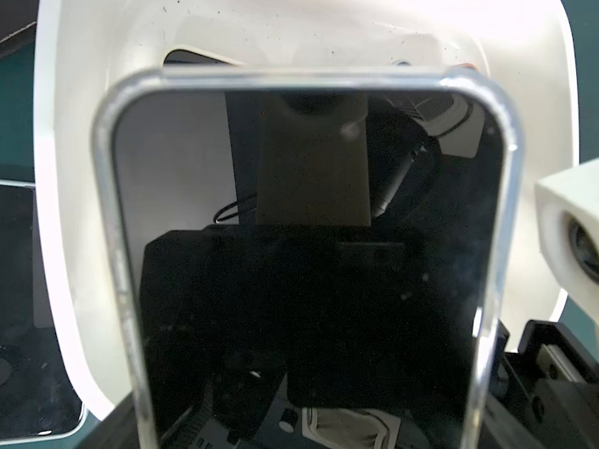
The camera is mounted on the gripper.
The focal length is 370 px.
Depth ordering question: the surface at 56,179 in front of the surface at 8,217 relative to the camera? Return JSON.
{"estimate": true}
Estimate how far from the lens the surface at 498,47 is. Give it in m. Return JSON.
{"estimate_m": 0.306}
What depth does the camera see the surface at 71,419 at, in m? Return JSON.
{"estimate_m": 0.249}
